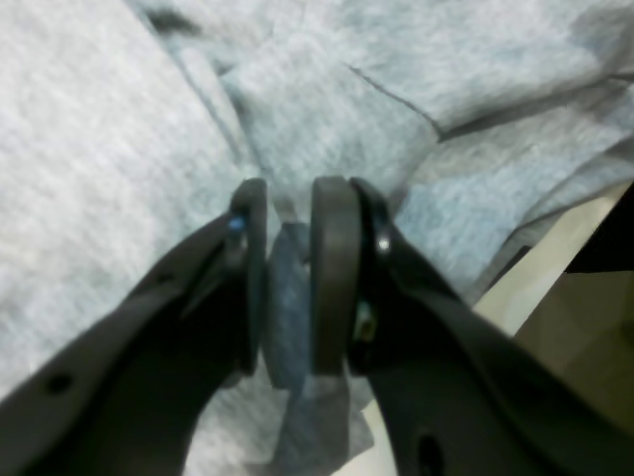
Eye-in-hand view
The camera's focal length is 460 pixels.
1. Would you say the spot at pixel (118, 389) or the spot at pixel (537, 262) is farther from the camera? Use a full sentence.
Comparing how far the spot at pixel (118, 389) and the spot at pixel (537, 262) are from the camera, the farther is the spot at pixel (537, 262).
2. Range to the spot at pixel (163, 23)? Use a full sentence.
From the viewpoint of this photo, the spot at pixel (163, 23) is 14 cm away.
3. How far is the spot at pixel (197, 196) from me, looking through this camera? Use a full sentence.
The z-distance from the camera to the spot at pixel (197, 196) is 13 cm.
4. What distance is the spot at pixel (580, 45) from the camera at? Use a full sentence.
In camera coordinates, the spot at pixel (580, 45) has a depth of 16 cm.
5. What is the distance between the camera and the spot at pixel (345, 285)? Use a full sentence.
The spot at pixel (345, 285) has a depth from the camera of 9 cm.
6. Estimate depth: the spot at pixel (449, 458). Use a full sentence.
From the lens, the spot at pixel (449, 458) is about 7 cm away.
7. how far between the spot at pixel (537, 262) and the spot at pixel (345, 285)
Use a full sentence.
The estimated distance from the spot at pixel (345, 285) to the spot at pixel (537, 262) is 11 cm.
